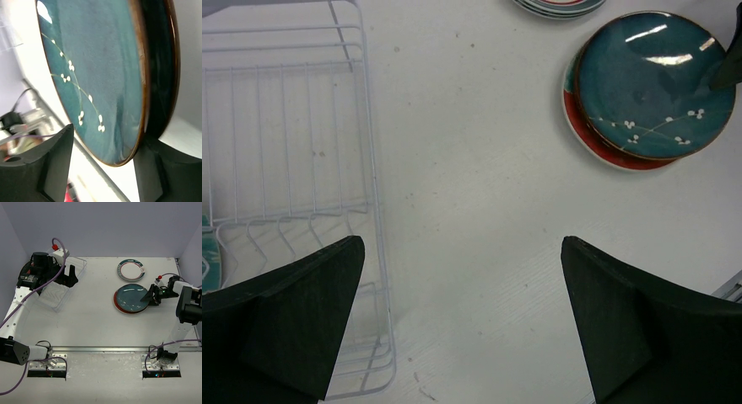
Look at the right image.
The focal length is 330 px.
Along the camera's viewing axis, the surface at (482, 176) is 447 mm out.
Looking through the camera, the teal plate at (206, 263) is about 370 mm away.
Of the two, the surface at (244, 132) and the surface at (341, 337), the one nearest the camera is the surface at (341, 337).
